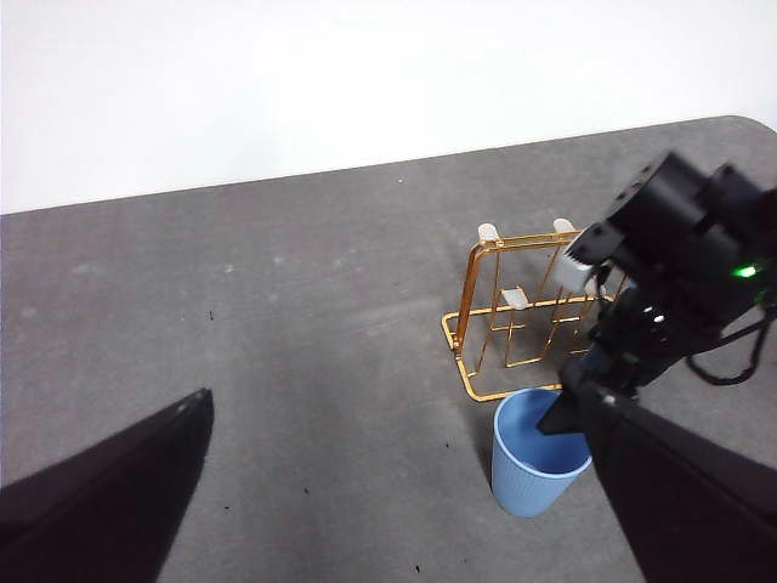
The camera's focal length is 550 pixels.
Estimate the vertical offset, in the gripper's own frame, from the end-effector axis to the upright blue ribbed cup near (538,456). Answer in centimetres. 25.9 down
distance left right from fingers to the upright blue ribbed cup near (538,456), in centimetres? 13.4 right
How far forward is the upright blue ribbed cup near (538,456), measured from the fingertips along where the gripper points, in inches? 12.8
